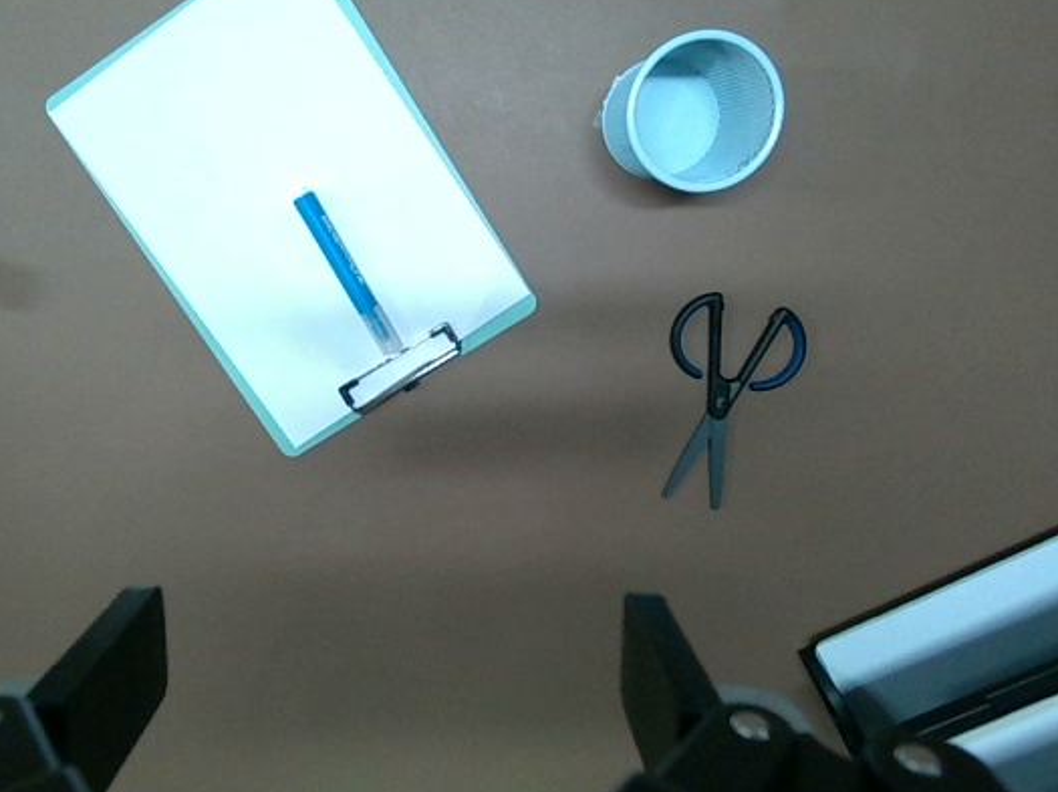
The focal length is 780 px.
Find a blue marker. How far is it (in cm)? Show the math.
Location: (311, 210)
Edge pixels: (303, 196), (395, 353)
Size in the image = sqrt((395 - 303)^2 + (353 - 196)^2) = 182 px
Physical size: about 12.9 cm
Distance from the camera = focal length * physical size / size in the image = 780 * 12.9 / 182 = 55.3 cm
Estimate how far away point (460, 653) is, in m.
0.620
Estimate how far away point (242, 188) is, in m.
0.553
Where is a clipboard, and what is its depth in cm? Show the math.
Location: (260, 95)
Edge pixels: (170, 12), (418, 382)
Size in the image = sqrt((418 - 170)^2 + (382 - 12)^2) = 445 px
Physical size: about 30.9 cm
Distance from the camera = focal length * physical size / size in the image = 780 * 30.9 / 445 = 54.2 cm
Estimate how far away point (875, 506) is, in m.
0.588
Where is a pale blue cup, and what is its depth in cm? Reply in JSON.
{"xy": [692, 115], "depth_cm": 53.1}
